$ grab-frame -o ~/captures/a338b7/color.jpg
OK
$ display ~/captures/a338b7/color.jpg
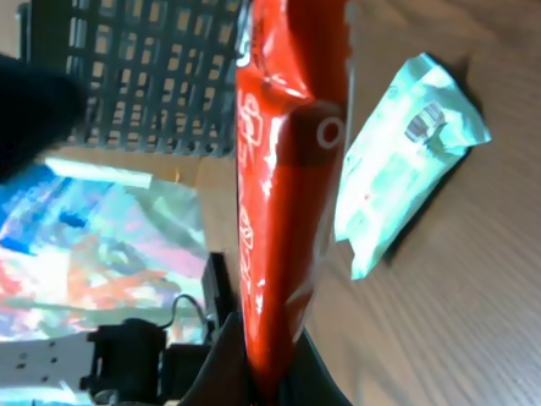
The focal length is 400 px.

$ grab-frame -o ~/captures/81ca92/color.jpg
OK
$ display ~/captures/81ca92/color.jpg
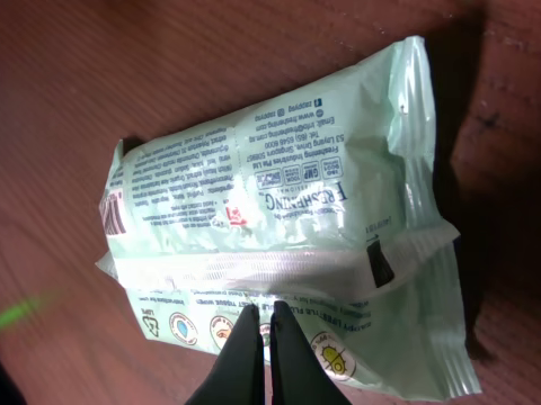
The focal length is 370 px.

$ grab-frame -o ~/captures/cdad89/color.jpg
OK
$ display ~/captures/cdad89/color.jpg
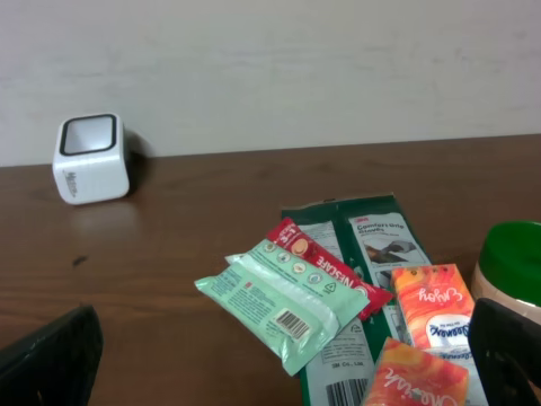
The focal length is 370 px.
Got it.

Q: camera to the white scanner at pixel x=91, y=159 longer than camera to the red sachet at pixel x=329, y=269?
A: Yes.
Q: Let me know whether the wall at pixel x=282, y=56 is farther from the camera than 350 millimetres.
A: Yes.
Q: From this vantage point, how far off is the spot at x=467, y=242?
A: Approximately 381 millimetres.
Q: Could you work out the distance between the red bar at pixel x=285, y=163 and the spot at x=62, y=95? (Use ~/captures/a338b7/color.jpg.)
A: Approximately 131 millimetres.
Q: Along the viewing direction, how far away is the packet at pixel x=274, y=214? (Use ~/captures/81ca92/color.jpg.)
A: Approximately 86 millimetres.
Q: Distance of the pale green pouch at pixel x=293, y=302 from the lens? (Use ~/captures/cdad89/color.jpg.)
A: Approximately 291 millimetres.
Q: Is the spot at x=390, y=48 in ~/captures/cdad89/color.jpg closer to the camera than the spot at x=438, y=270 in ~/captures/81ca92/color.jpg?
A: No.
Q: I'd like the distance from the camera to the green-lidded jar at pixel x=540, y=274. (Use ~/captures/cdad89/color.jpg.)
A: Approximately 231 millimetres.
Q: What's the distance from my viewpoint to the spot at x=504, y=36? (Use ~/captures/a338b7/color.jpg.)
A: Approximately 207 millimetres.
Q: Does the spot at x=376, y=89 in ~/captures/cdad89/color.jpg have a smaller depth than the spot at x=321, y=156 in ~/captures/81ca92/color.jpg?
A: No.
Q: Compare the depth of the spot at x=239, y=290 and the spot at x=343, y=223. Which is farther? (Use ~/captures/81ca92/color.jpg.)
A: The spot at x=239, y=290.
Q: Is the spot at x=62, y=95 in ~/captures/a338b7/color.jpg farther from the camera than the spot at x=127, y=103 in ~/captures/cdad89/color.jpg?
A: No.
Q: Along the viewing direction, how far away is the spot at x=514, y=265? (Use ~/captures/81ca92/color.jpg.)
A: Approximately 85 millimetres.
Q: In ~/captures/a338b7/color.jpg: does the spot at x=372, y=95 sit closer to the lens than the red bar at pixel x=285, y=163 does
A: No.
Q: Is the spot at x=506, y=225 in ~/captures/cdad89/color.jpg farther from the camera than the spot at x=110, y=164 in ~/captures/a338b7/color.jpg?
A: No.
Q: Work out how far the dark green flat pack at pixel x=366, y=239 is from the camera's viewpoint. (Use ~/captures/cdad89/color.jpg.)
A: Approximately 370 millimetres.
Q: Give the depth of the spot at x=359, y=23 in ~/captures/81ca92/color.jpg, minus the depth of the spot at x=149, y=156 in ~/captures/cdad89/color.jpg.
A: -538 millimetres.
